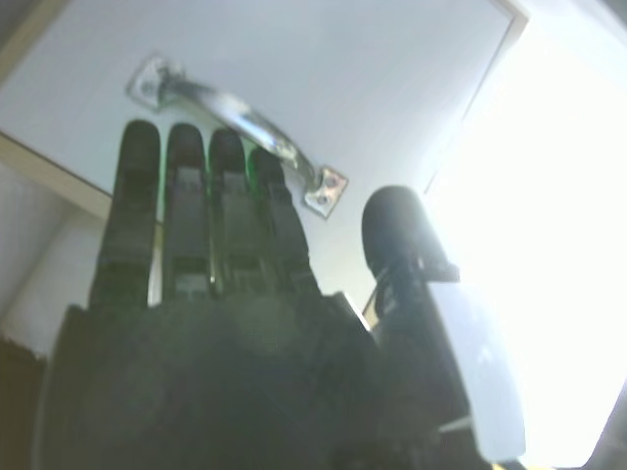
Depth estimate for the surface at <46, 270>, please. Give it in centimetres.

Approximately 36.3 centimetres.

I'm trying to tell which is farther from the camera, the surface at <44, 272> or the surface at <242, 42>.

The surface at <44, 272>.

Find the depth of the surface at <385, 100>. Give it in centimetres.

Approximately 23.9 centimetres.

What is the depth value of the surface at <315, 93> in centimetres?

Approximately 22.6 centimetres.

Please tell me the depth of the surface at <472, 37> as seen from the camera. Give it in centimetres.

Approximately 25.5 centimetres.

camera to the surface at <471, 45> distance pls
Give it in centimetres.

Approximately 25.5 centimetres.

